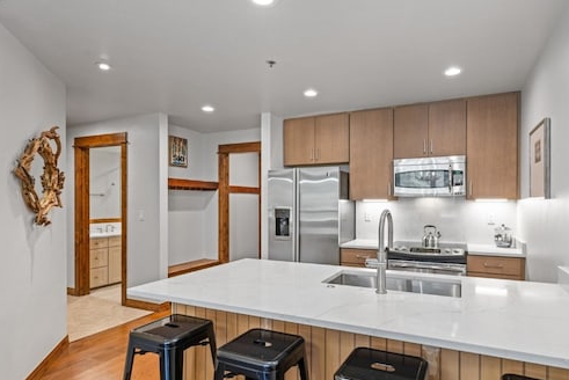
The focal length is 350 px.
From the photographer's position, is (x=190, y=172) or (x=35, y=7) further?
(x=190, y=172)

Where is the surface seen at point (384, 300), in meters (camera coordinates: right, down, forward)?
(0.47, 0.52, 1.57)

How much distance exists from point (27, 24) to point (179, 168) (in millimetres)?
2846

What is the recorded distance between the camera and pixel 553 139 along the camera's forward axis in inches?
79.1

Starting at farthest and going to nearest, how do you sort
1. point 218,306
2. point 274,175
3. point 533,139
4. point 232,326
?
1. point 274,175
2. point 533,139
3. point 232,326
4. point 218,306

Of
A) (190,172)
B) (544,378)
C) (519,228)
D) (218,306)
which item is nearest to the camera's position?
(544,378)

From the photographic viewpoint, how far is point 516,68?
277 cm

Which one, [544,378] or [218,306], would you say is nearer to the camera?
[544,378]

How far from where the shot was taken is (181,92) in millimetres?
3646

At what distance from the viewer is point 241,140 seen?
17.4 feet

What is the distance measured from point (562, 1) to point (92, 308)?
5351 millimetres

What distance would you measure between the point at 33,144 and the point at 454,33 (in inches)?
119

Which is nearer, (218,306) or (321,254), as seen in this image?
(218,306)

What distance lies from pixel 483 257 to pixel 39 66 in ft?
13.6

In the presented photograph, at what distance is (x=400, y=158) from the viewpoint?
380cm

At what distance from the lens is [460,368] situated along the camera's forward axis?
131 cm

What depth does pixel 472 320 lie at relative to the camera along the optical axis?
1263 mm

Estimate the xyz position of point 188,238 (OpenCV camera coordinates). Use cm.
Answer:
(-144, 74, 542)

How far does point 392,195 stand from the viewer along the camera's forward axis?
12.6ft

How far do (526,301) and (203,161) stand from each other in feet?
15.7

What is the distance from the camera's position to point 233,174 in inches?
254

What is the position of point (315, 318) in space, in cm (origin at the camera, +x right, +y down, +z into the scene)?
(13, 51, 136)

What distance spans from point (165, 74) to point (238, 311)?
7.82ft
